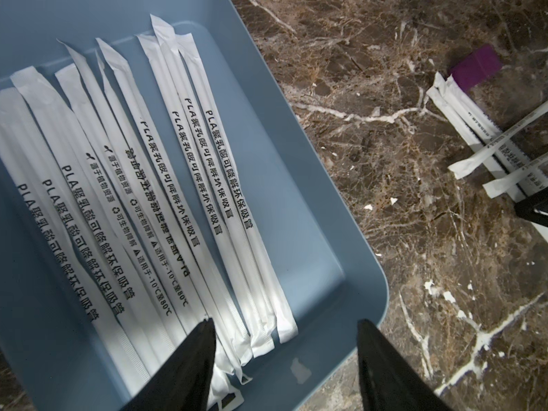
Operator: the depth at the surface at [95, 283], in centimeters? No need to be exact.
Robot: 15 cm.
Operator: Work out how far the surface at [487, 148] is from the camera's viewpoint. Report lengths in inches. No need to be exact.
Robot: 10 in.
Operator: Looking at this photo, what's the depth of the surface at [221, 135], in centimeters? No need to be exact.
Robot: 18 cm.
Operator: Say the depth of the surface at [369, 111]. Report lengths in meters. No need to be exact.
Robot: 0.22 m.
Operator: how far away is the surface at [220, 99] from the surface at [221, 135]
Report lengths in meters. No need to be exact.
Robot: 0.03 m.
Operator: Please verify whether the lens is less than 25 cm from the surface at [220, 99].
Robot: Yep.
